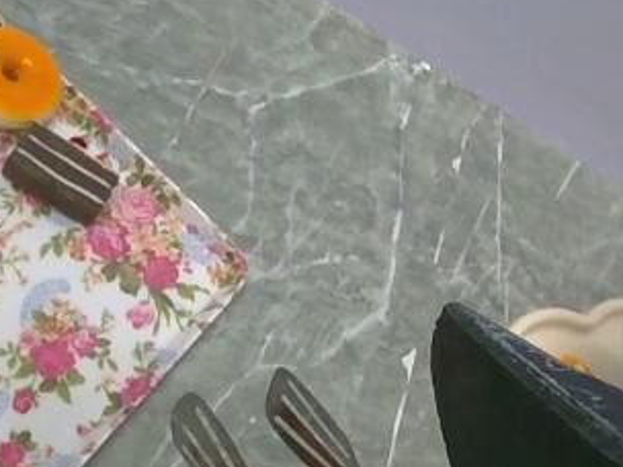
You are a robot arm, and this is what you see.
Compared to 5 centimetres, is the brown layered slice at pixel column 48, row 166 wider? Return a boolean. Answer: False
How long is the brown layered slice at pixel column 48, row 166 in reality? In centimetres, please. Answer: ~6.5 centimetres
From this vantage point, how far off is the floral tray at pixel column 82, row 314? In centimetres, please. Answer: ~49.1 centimetres
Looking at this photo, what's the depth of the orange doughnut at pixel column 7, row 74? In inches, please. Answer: ~20.3 inches
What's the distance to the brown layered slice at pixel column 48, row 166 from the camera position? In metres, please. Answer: ~0.494 metres
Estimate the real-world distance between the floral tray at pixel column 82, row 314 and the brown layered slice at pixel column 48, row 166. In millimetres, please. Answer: ~93 millimetres
